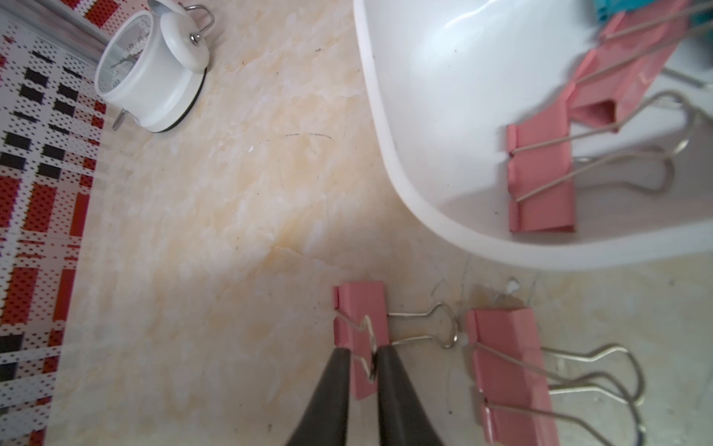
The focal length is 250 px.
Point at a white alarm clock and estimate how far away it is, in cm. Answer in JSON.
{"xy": [150, 73], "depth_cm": 24.9}
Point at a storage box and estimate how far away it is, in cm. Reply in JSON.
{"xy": [386, 115], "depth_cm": 9.4}
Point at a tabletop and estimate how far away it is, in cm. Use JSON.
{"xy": [232, 193], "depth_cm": 22.5}
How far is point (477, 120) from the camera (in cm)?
14.0
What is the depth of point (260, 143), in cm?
22.2
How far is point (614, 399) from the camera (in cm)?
9.8
